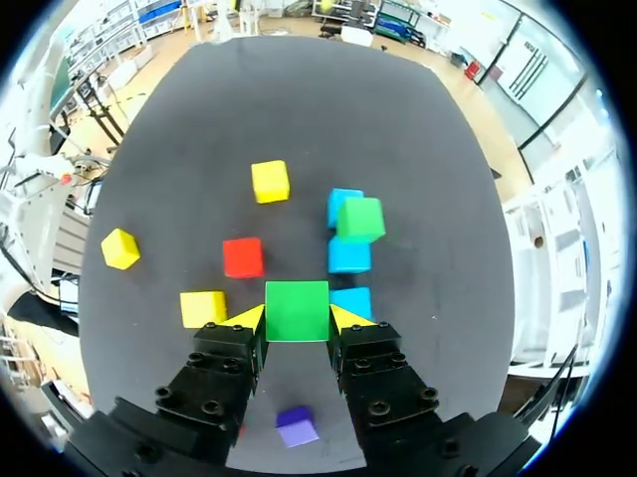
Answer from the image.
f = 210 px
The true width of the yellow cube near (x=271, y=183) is 3.2cm.
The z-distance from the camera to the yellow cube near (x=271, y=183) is 18.8cm.
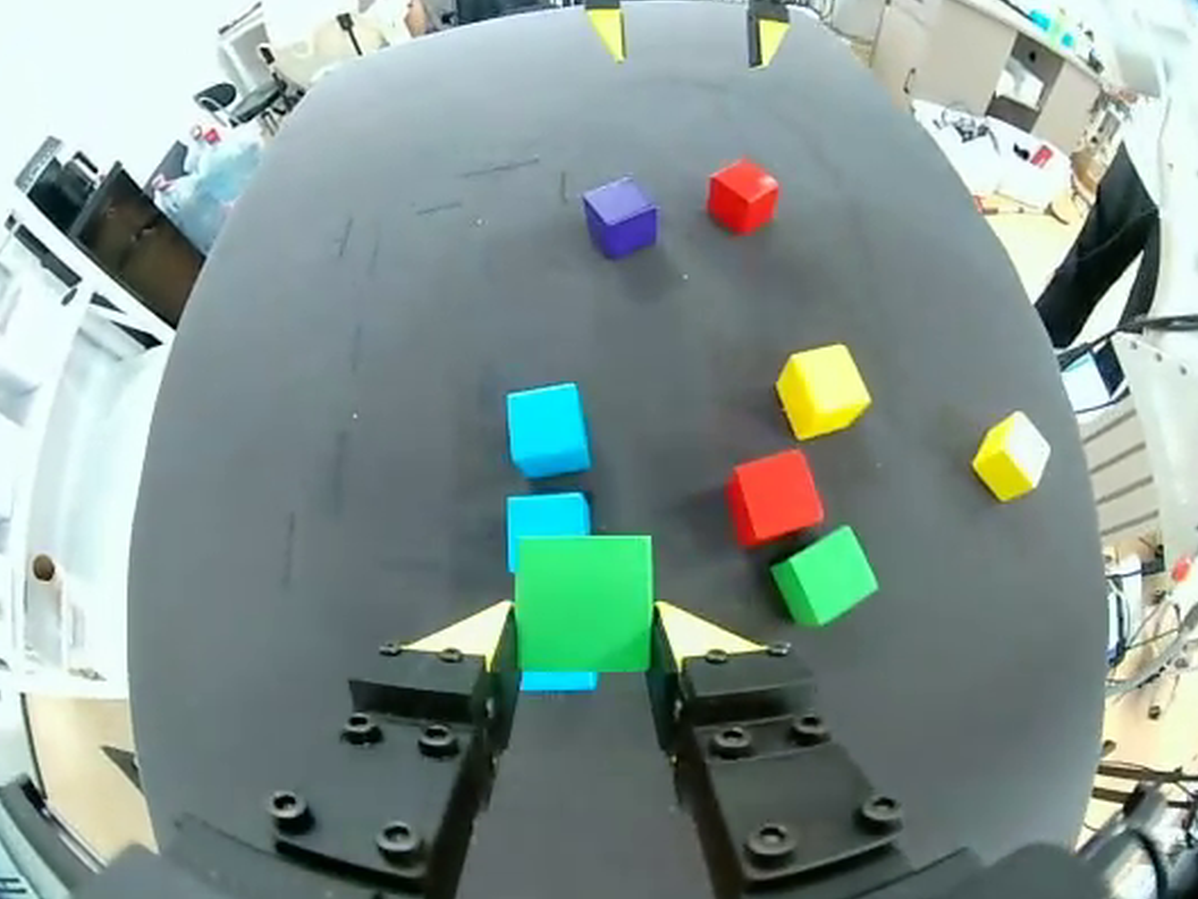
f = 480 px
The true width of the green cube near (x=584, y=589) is 3.1cm.
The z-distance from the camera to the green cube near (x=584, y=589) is 10.3cm.
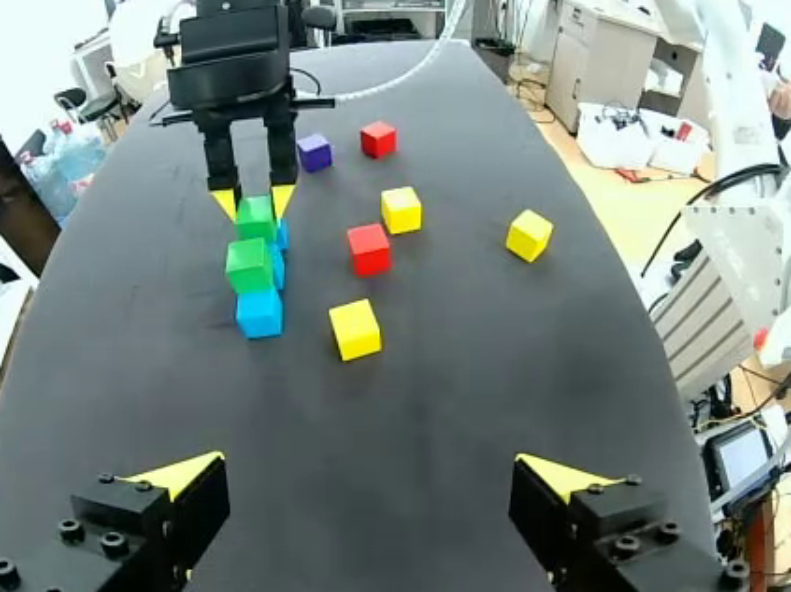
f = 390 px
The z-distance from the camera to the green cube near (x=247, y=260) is 28.8cm.
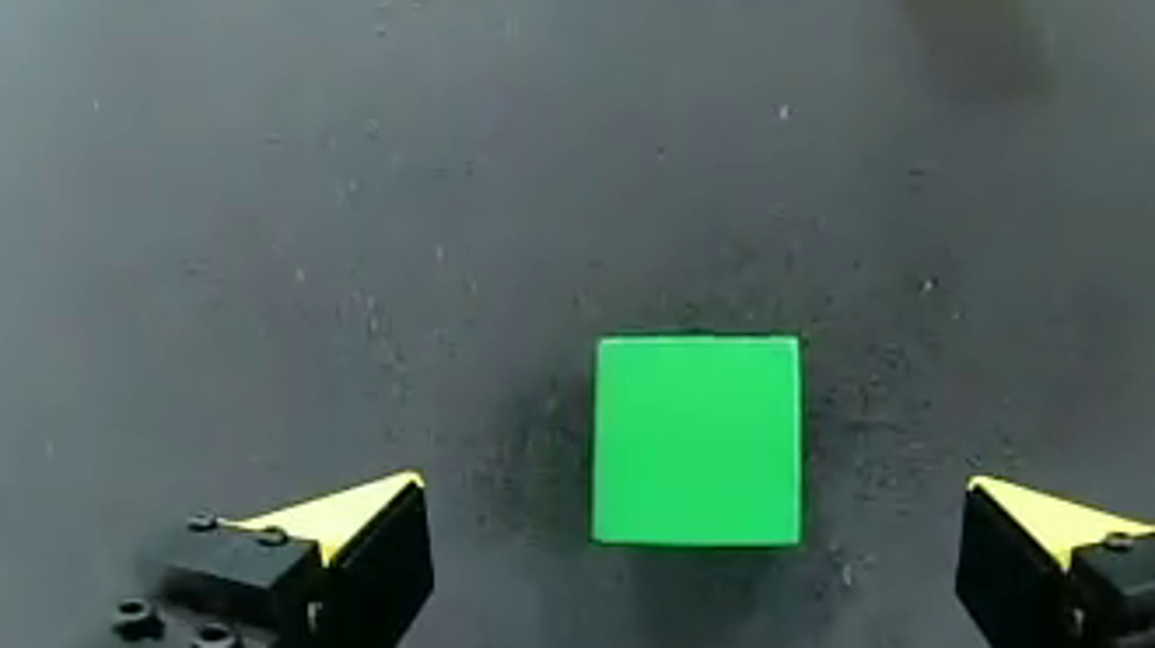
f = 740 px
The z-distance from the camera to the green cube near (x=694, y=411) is 10.8cm.
